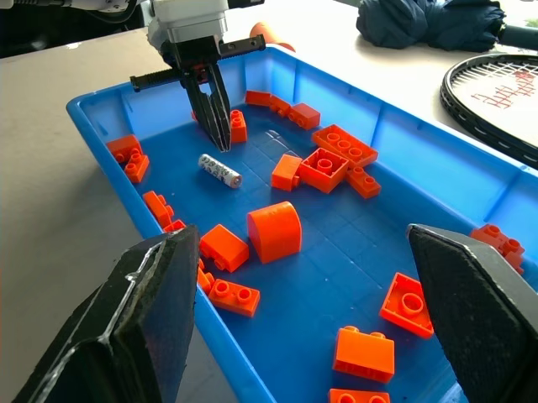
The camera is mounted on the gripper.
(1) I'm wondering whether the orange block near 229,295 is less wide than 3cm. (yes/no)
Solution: yes
